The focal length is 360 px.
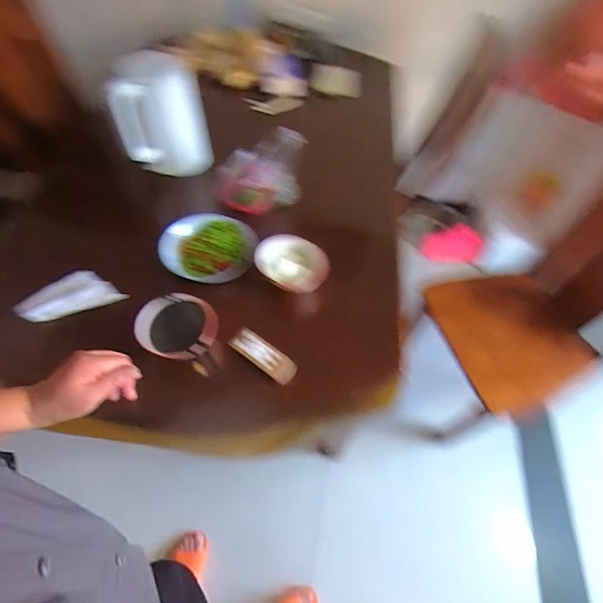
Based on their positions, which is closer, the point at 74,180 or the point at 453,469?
the point at 453,469

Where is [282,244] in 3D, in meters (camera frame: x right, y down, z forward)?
(-0.038, -0.114, 0.722)

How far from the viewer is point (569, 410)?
47.18 inches

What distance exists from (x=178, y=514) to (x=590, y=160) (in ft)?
7.198

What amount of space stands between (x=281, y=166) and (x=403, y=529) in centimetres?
118.8

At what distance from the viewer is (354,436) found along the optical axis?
51.92 inches

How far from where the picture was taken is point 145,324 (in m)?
0.633

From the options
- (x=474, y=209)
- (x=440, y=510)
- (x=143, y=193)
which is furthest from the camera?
(x=474, y=209)

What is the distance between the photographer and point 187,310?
64.0 cm

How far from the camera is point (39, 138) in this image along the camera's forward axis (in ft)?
4.009

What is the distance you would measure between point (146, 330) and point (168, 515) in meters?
0.858

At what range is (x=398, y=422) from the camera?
4.264 ft

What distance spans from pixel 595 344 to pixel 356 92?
1.081 metres

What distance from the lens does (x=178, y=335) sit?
642mm

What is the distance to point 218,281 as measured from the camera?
712mm

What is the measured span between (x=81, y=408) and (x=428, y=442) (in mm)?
1157

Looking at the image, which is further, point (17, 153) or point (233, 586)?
point (17, 153)

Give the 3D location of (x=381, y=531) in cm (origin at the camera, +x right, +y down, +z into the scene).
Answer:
(26.6, 76.5, 119.4)

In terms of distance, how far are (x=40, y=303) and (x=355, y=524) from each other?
3.747 ft

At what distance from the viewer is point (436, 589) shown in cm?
107.6

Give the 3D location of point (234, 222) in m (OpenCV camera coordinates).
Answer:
(-0.147, -0.173, 0.791)

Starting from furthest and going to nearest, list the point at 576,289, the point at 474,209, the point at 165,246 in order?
the point at 474,209
the point at 576,289
the point at 165,246

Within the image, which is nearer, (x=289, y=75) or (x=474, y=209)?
(x=289, y=75)
